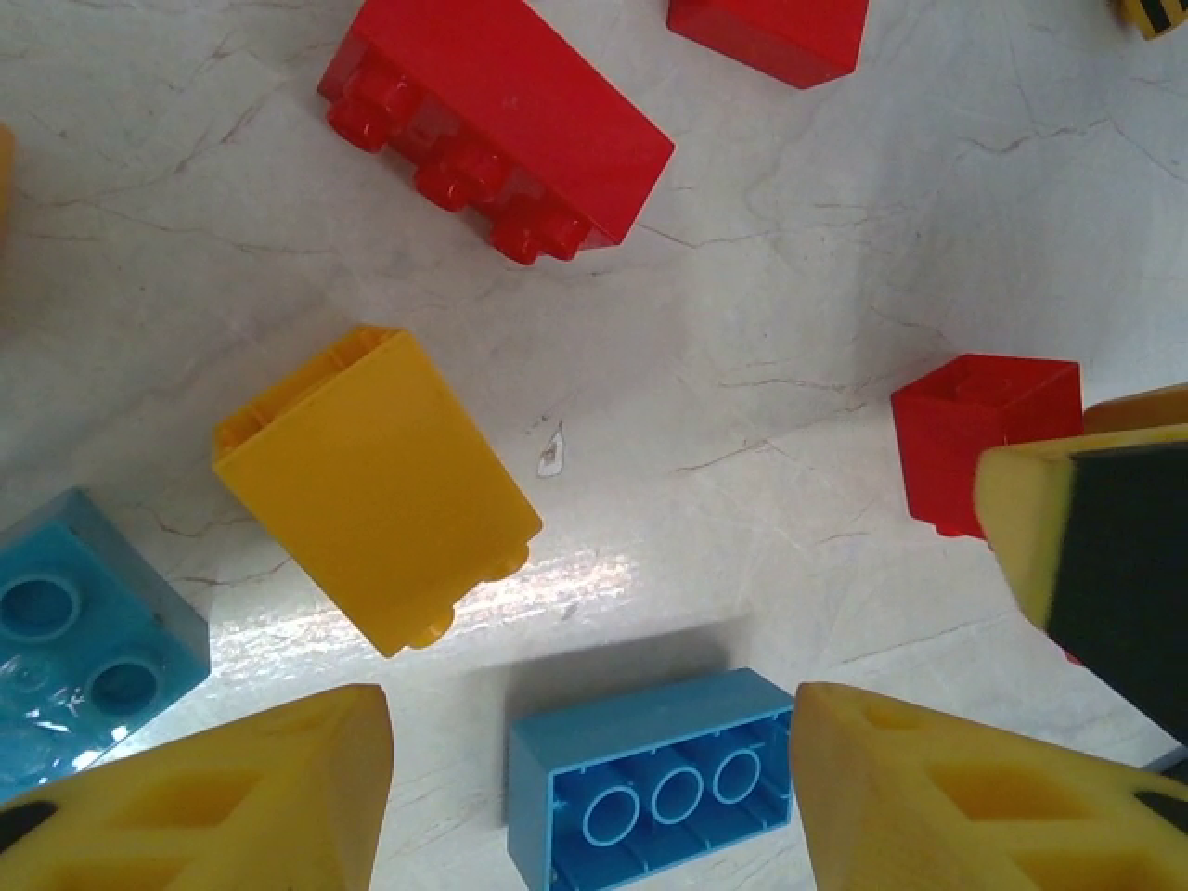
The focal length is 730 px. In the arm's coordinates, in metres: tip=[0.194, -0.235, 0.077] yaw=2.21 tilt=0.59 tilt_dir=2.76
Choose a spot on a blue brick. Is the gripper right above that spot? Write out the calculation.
Blue brick: pixel (650, 780)
Where the gripper would land: (436, 586)
Error right in the picture ≈ 0.036 m
Error up in the picture ≈ -0.042 m
Picture right, in the arm's axes = (cos(yaw), sin(yaw)) = (cos(2.21), sin(2.21)) = (-0.597, 0.803)
Picture up, in the arm's axes = (-sin(yaw), cos(yaw)) = (-0.803, -0.597)
Move = error right · picture right + error up · picture up = 0.036 · (-0.597, 0.803) + (-0.042) · (-0.803, -0.597) = (0.012, 0.054) m
New position = tip + move = (0.194, -0.235) + (0.012, 0.054) = (0.206, -0.181) m
Distance to move = √(0.012² + 0.054²) = 0.055 m
Lined up (within 0.02 m)? 0.055 ≥ 0.02, so no
